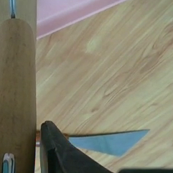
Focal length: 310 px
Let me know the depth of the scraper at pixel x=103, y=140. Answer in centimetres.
48.7 cm.
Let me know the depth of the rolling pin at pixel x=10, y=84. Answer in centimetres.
13.7 cm.
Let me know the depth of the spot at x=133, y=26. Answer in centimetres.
32.3 cm.
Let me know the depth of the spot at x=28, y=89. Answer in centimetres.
14.0 cm.
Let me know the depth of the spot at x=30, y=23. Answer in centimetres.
17.0 cm.
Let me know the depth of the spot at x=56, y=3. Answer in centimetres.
27.5 cm.
